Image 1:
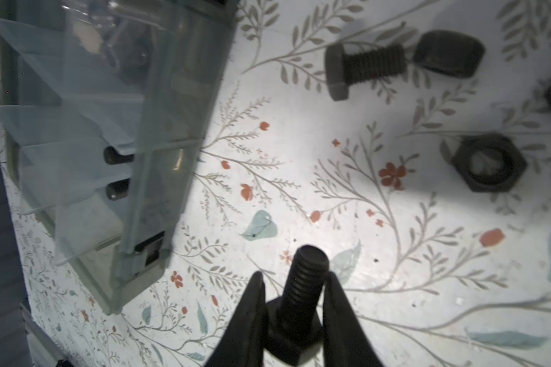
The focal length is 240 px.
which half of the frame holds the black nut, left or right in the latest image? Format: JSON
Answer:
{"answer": "right"}
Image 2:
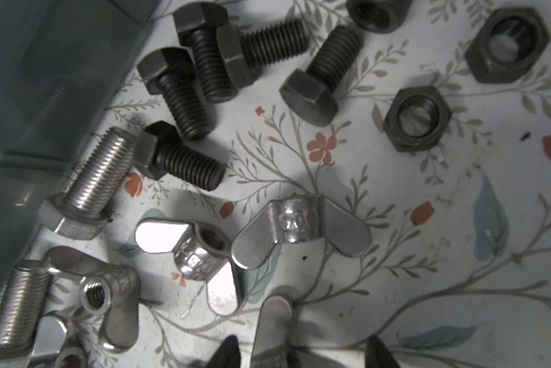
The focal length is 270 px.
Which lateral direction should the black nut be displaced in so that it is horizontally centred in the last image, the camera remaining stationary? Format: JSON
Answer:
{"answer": "left"}
